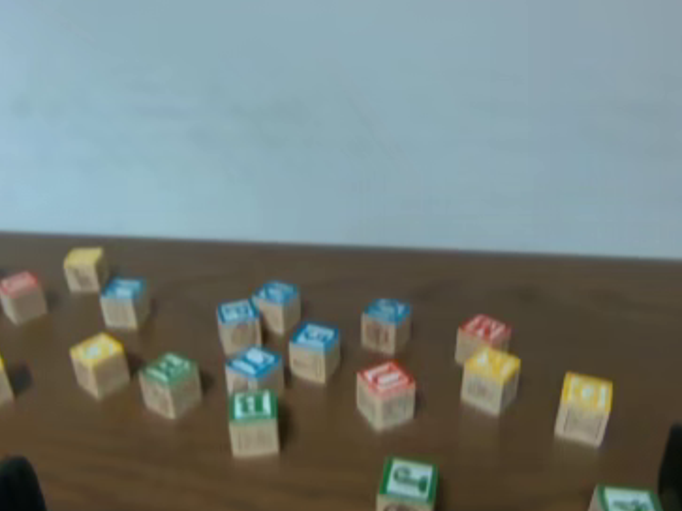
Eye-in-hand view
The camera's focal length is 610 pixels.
Q1. The spot at pixel x=40, y=365 further away than the spot at pixel x=318, y=495? Return a boolean.
A1. True

Q2. Identify the one closer to the camera: the spot at pixel x=528, y=138 or the spot at pixel x=222, y=498.
A2. The spot at pixel x=222, y=498.

Q3. From where this photo was taken, how far away is the spot at pixel x=564, y=181?
A3. 595 millimetres.

Q4. Please report the distance between the lens and the spot at pixel x=295, y=327.
A4. 520 millimetres.

Q5. depth of the spot at pixel x=666, y=476
A5. 93 millimetres.

Q6. If you stretched a string from the spot at pixel x=564, y=181 straight to the spot at pixel x=222, y=498, how long would it be?
A6. 430 millimetres.

